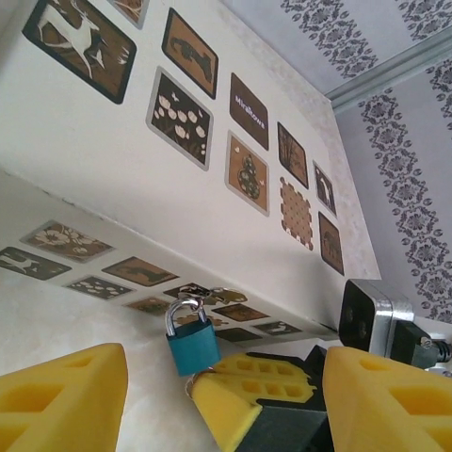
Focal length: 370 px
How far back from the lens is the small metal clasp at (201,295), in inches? About 7.3 inches.
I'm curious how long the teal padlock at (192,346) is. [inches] About 1.6 inches.
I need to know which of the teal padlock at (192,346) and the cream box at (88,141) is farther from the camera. The teal padlock.
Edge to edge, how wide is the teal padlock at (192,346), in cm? About 2.5 centimetres.
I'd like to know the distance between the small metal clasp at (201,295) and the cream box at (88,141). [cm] About 9.3 centimetres.
